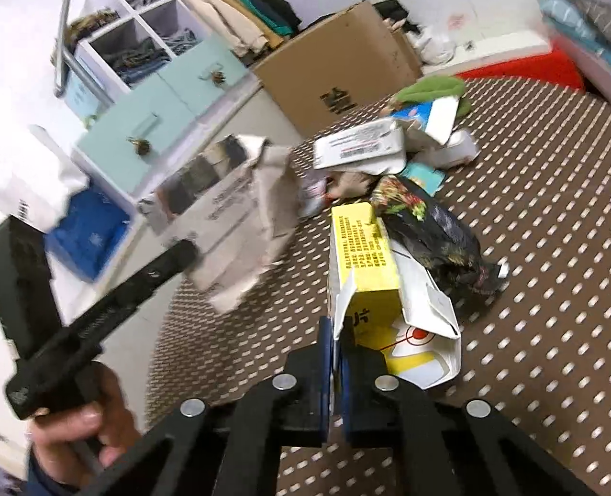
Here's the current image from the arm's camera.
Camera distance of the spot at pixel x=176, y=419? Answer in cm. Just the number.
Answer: 6.6
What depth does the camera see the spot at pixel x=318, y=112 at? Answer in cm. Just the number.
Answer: 103.3
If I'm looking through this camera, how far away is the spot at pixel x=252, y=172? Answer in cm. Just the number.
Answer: 22.4
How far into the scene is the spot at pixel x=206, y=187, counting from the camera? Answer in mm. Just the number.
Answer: 207
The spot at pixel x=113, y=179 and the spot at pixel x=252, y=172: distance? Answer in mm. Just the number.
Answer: 700
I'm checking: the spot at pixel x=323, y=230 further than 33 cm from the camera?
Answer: no
